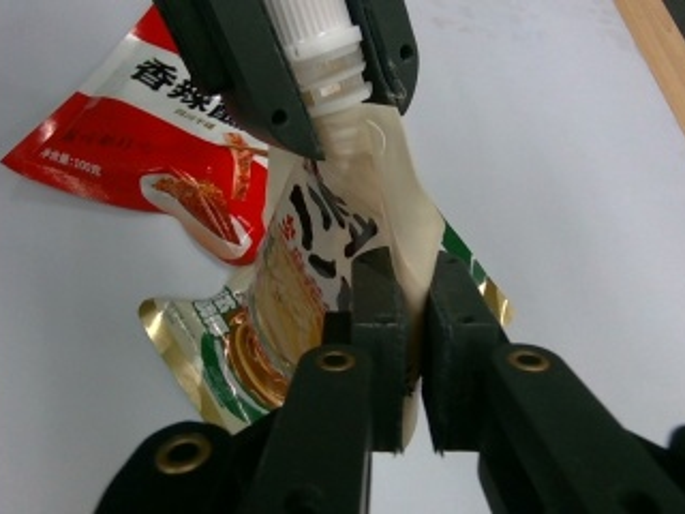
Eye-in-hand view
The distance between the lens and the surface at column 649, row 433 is 276 mm.
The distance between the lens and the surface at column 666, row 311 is 308 mm.
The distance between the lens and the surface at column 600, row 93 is 372 mm.
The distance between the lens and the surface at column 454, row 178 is 322 mm.
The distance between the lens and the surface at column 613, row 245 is 321 mm.
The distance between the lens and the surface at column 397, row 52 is 91 mm.
